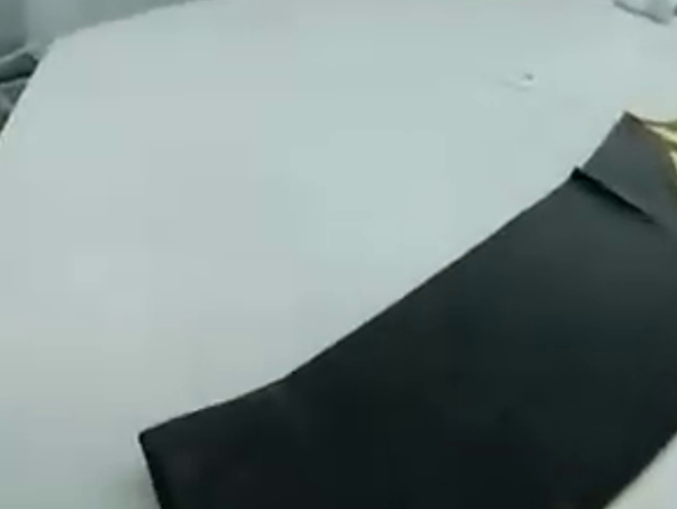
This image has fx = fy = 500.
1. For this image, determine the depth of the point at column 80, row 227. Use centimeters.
25.7 centimeters.
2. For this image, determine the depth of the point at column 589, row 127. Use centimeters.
34.8 centimeters.
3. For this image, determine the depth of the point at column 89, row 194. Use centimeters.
28.4 centimeters.
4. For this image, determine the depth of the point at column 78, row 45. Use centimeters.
65.0 centimeters.
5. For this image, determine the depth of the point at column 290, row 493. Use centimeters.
13.0 centimeters.
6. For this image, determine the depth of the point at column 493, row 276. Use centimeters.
21.3 centimeters.
